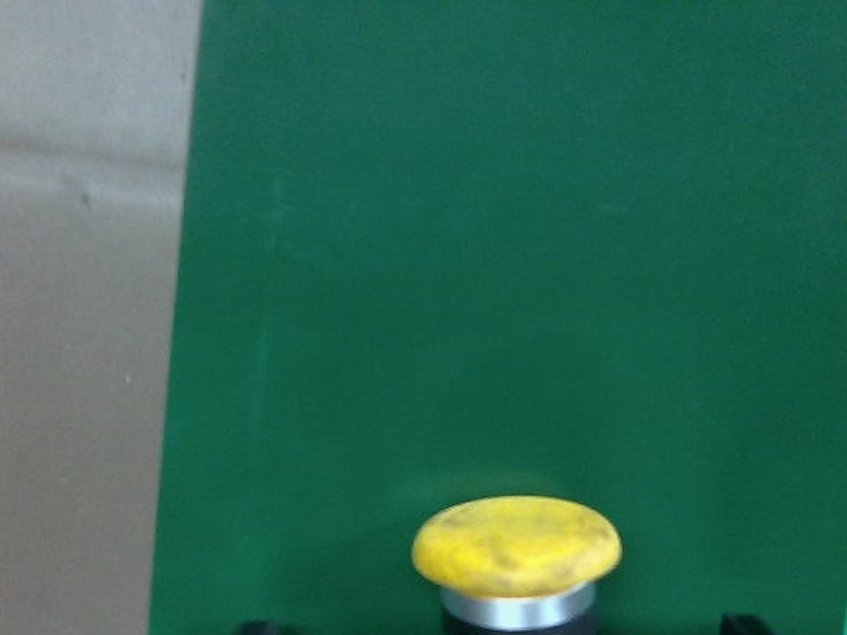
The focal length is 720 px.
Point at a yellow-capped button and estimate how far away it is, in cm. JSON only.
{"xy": [498, 546], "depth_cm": 13.0}
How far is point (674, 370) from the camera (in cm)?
15.1
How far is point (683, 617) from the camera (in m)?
0.155
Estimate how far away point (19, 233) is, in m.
0.204
